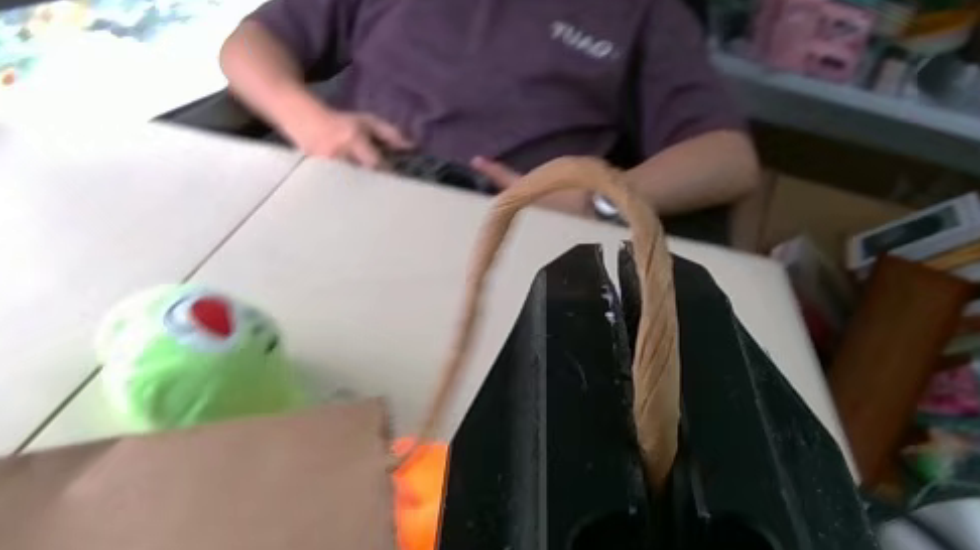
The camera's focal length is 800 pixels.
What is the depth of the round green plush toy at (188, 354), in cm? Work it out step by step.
Actual span ~ 7.5 cm
Opposite edges: (101, 368), (278, 340)
Apparent span = sqrt((278 - 101)**2 + (368 - 340)**2) = 179 px
Distance from the camera = focal length * actual span / apparent span = 800 * 7.5 / 179 = 33.5 cm
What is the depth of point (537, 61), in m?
0.968
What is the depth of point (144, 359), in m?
0.337
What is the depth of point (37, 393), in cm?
37.0
